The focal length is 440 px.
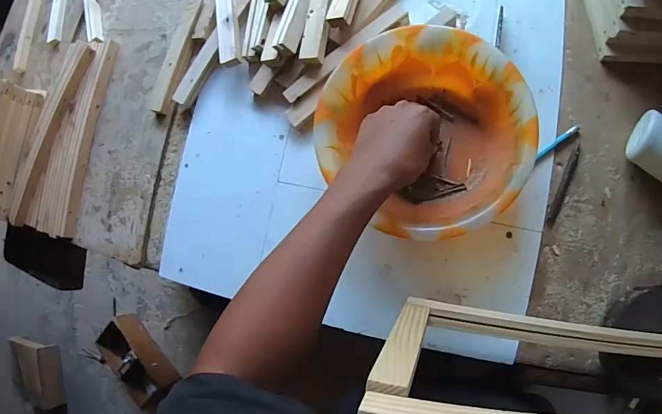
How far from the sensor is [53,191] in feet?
2.047

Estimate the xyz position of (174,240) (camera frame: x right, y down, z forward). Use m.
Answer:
(-0.221, 0.046, 0.584)

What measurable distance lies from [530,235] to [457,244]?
0.089 m

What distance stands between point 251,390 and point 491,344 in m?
0.298

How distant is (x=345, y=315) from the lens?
0.508 meters

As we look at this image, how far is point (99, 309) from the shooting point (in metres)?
1.513

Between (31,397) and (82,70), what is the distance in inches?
68.11

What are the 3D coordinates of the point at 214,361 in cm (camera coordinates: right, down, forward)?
(-9.1, 11.8, 31.1)

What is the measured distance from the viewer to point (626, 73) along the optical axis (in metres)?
0.445

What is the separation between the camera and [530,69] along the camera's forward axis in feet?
1.586

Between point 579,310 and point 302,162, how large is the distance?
38.9 centimetres

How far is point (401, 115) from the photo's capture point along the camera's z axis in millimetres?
418

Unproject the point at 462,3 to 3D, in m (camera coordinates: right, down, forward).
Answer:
(0.171, -0.275, 0.517)

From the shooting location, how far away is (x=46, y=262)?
73.4 cm

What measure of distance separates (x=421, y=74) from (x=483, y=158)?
128 mm

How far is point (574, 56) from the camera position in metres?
0.469

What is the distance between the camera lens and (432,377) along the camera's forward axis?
774 millimetres

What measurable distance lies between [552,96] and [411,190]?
0.215 m
